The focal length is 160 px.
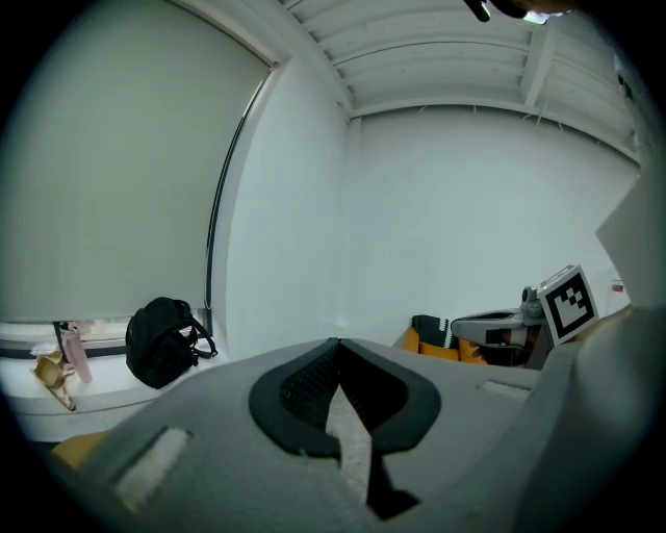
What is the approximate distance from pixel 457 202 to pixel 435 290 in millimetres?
754

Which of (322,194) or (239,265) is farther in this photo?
(322,194)

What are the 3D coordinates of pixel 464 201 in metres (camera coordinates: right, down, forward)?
(1.063, -0.506, 1.023)

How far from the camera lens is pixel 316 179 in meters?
1.172

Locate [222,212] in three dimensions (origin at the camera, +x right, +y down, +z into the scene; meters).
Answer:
(-0.638, -0.287, 0.764)

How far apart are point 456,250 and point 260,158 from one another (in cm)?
149.5

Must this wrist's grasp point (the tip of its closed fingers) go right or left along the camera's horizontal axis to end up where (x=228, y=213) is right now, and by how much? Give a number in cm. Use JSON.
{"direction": "left", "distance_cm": 56.2}

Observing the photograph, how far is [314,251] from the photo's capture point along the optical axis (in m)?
1.278

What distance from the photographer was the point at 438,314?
111.2cm

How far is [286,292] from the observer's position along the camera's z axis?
1.063 metres

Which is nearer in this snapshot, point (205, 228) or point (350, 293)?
point (205, 228)

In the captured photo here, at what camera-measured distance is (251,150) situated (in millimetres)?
679

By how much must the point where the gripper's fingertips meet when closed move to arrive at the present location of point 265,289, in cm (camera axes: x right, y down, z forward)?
(-42.6, 11.0, 80.1)

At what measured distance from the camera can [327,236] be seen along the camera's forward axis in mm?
1406

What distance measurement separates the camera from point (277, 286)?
986mm

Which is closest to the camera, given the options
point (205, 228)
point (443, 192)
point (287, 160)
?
point (205, 228)

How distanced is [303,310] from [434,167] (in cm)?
168.7

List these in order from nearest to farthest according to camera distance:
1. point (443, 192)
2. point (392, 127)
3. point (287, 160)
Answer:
1. point (287, 160)
2. point (443, 192)
3. point (392, 127)

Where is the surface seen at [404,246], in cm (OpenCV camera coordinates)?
(59.2, -14.5, 126.8)

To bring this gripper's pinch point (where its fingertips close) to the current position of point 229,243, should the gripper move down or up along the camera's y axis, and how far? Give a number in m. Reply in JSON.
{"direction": "up", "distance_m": 0.153}

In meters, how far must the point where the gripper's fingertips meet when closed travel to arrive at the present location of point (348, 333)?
1.527

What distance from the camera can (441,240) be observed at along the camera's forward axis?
3.679 feet

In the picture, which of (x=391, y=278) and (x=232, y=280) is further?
(x=391, y=278)

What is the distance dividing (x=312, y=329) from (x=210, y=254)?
103.9 centimetres

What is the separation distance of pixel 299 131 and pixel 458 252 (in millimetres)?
1506

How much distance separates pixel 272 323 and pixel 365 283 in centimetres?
86.1

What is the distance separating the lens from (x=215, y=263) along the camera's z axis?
0.774 meters
